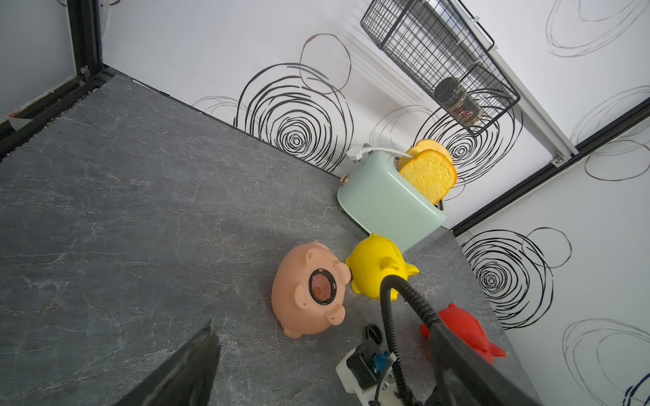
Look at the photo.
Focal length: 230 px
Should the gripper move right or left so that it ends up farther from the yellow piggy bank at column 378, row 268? left
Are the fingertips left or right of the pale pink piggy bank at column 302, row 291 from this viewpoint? right
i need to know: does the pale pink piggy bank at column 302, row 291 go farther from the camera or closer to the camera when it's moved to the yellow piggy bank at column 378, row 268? farther
